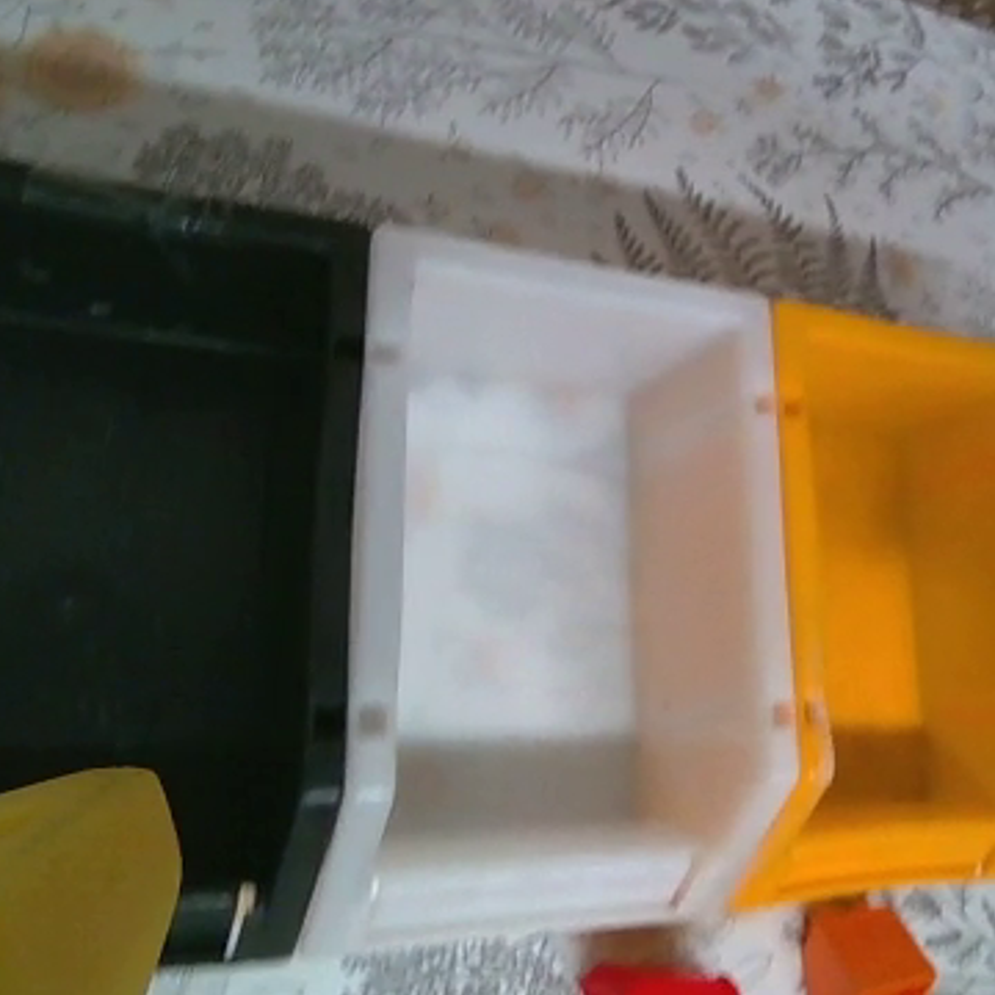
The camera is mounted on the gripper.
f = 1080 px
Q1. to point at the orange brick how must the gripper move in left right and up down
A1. right: 6.6 cm, down: 23.5 cm

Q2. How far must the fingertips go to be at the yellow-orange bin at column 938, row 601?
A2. 33.5 cm

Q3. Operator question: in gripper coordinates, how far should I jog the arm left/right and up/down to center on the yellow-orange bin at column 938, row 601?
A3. right: 10.5 cm, down: 17.0 cm

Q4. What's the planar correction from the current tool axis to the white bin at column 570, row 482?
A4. left: 3.2 cm, down: 10.8 cm

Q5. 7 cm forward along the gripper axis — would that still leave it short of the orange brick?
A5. yes

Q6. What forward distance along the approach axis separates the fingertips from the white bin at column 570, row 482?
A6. 25.1 cm

